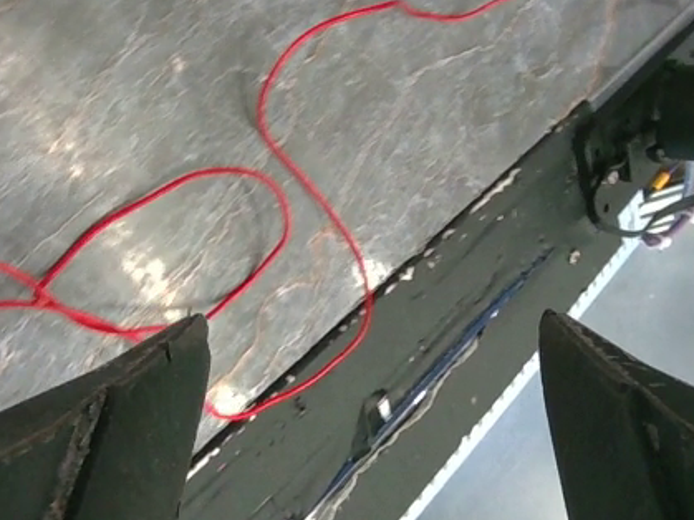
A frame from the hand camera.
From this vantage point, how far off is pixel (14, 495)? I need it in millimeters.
73 millimeters
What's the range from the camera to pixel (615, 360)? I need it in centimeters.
10.9 centimeters
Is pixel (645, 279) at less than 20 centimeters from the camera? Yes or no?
No
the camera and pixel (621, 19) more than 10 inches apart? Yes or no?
Yes
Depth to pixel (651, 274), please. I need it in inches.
18.9 inches
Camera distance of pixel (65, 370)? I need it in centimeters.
20.6 centimeters
